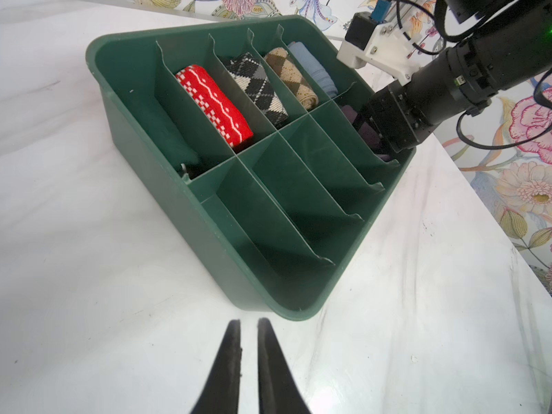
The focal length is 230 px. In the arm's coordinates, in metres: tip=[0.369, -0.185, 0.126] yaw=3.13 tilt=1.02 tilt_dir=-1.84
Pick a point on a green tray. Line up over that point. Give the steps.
Green tray: at (275, 212)
Spot straight below the gripper: (192, 337)
Offset right in the image ≈ 0.050 m
Offset up in the image ≈ 0.089 m
Image right, in the arm's axes = (cos(yaw), sin(yaw)) = (cos(3.13), sin(3.13)) = (-1.000, 0.012)
Image up, in the arm's axes = (-sin(yaw), cos(yaw)) = (-0.012, -1.000)
Move = offset right · image right + offset up · image up = 0.050 · (-1.000, 0.012) + 0.089 · (-0.012, -1.000) = (-0.051, -0.088) m
Target = tip + move = (0.369, -0.185) + (-0.051, -0.088) = (0.318, -0.273) m
Length of the move = √((-0.051)² + (-0.088)²) = 0.102 m
Lined up to begin with (within 0.02 m)? 0.102 ≥ 0.02, so no
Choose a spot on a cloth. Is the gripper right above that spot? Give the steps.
Cloth: at (195, 79)
Spot straight below the gripper: (192, 337)
Offset right in the image ≈ -0.032 m
Offset up in the image ≈ 0.207 m
Image right, in the arm's axes = (cos(yaw), sin(yaw)) = (cos(3.13), sin(3.13)) = (-1.000, 0.012)
Image up, in the arm's axes = (-sin(yaw), cos(yaw)) = (-0.012, -1.000)
Move = offset right · image right + offset up · image up = -0.032 · (-1.000, 0.012) + 0.207 · (-0.012, -1.000) = (0.030, -0.207) m
Target = tip + move = (0.369, -0.185) + (0.030, -0.207) = (0.399, -0.392) m
Length of the move = √(0.030² + (-0.207)²) = 0.209 m
Lined up (within 0.02 m)? 0.209 ≥ 0.02, so no
